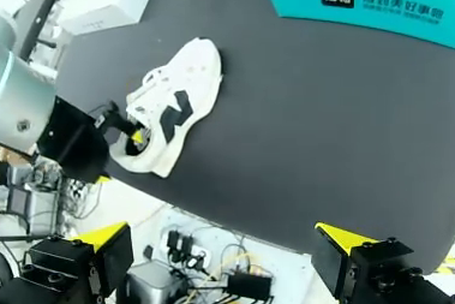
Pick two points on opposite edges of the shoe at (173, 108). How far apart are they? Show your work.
True size ≈ 12.3 cm
Opposite edges: (140, 87), (196, 123)
Size in the image = sqrt((196 - 140)^2 + (123 - 87)^2) = 67 px
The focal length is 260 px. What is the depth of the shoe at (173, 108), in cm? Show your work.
Depth = focal length * true size / size in the image = 260 * 12.3 / 67 = 47.7 cm
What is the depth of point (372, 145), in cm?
35.6
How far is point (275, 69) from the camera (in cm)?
44.7
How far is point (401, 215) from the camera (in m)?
0.32
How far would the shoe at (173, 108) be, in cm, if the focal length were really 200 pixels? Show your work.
Depth = focal length * true size / size in the image = 200 * 12.3 / 67 = 36.7 cm
